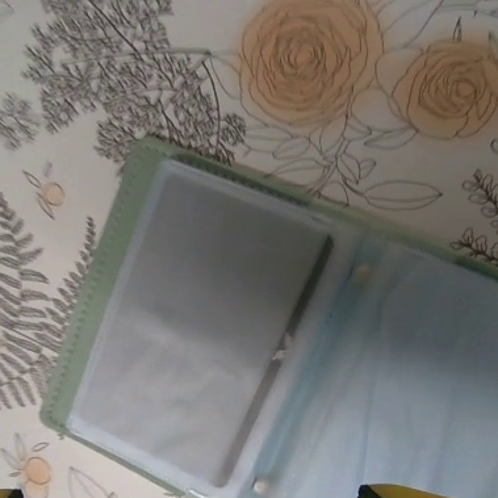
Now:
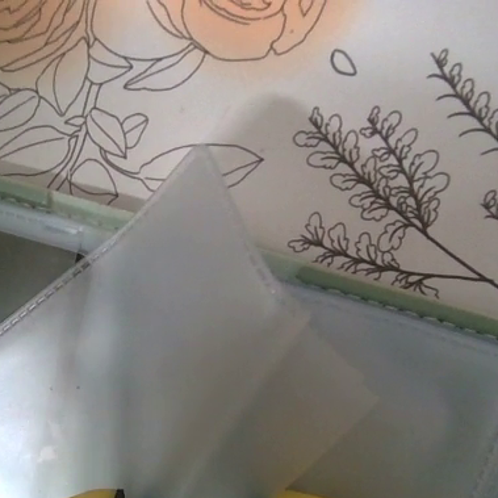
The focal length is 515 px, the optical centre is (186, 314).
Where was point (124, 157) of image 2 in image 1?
[356, 183]
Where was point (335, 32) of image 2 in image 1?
[496, 130]
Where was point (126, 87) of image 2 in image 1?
[365, 144]
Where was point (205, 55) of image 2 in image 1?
[416, 133]
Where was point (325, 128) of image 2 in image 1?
[482, 181]
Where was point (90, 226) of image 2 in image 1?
[331, 220]
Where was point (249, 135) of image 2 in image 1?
[435, 180]
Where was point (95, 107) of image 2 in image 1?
[344, 152]
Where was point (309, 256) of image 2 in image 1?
[462, 252]
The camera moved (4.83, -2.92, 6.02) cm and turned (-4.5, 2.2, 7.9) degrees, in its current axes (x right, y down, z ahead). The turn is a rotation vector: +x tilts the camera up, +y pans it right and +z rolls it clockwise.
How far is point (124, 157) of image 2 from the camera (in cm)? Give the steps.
In image 1: (356, 183)
Lens distortion: small
Corrected for the turn = (356, 183) rotated by (4.5, -2.2, -7.9) degrees = (316, 120)
Disparity in x = 316 − 124 = 192 px
Pixels from centre = 316 − 186 = 130 px
Depth = (focal length × move right − pixels from centre × move ahead) / disparity = (515 × 4.83 − 130 × 6.02) / 192 = (2487.45 − 782.6) / 192 = 1704.85 / 192 = 8.9 cm
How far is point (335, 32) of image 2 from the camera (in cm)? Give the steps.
In image 1: (496, 130)
Lens distortion: too large to triangulate
Depth ≈ 7.7 cm
